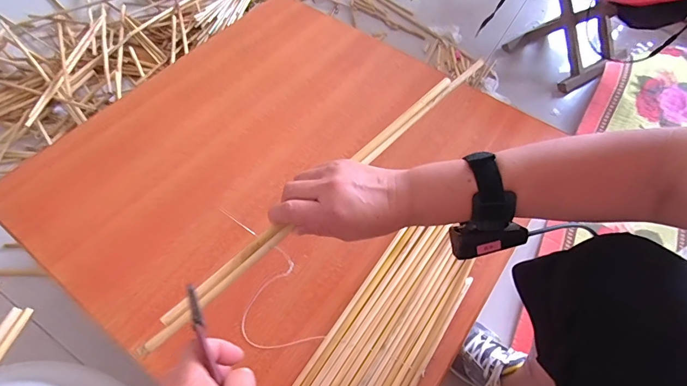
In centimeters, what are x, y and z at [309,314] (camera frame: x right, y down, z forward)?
(-4.6, 16.4, 51.6)

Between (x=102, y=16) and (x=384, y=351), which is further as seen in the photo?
(x=102, y=16)

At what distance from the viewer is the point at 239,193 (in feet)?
1.998

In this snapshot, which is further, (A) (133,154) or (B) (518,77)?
(B) (518,77)

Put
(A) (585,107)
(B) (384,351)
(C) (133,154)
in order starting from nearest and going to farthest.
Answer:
(B) (384,351)
(C) (133,154)
(A) (585,107)

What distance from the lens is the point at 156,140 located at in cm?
65.0

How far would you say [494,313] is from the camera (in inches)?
28.51

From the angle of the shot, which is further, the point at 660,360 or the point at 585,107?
the point at 585,107

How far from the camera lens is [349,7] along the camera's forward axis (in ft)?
4.057

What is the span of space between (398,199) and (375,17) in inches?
41.38

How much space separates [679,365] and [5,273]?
1.054 m

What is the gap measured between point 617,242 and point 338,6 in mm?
1141

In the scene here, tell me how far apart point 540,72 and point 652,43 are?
21.70 inches

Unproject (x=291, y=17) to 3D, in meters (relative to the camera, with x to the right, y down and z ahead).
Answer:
(-0.112, -0.381, 0.832)

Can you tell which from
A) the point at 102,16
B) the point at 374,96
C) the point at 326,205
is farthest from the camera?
the point at 102,16

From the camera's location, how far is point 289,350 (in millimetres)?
489

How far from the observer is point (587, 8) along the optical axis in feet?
3.573

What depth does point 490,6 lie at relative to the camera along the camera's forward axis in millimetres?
1407

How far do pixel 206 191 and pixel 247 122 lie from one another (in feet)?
0.499

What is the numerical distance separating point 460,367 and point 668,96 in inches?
35.63

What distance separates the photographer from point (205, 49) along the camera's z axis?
79.2 cm

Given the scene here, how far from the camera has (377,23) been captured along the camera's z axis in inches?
47.72

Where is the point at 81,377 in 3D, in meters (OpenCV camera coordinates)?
(-0.356, 0.251, 0.521)
